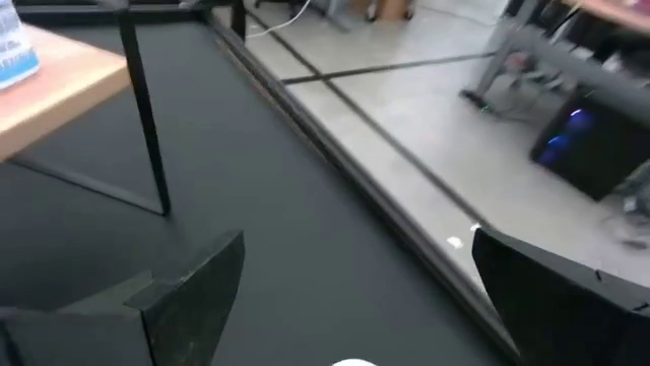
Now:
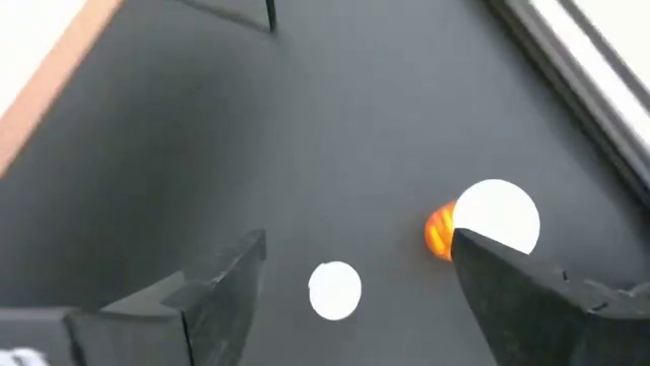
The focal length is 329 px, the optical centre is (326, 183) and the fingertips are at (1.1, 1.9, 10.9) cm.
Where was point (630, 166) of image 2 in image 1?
[500, 337]
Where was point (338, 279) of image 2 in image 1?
out of view
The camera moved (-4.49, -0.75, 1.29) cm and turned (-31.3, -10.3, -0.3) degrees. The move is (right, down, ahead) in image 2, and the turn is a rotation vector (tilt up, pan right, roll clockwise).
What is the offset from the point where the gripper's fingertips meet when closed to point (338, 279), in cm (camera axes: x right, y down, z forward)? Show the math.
In image 1: out of view, so can't triangulate
Estimated depth ≈ 16.9 cm
Right of the camera = (x - centre x) · depth / focal length = (338 - 326) · 16.9 / 329 = 0.6 cm
Down from the camera = (y - centre y) · depth / focal length = (279 - 183) · 16.9 / 329 = 4.9 cm
From the fingertips = (right, down, depth) - fingertips = (0.6, 4.9, 16.9) - (1.1, 1.9, 10.9) = (-0.5, 3.0, 6.0) cm
Between the fingers? no
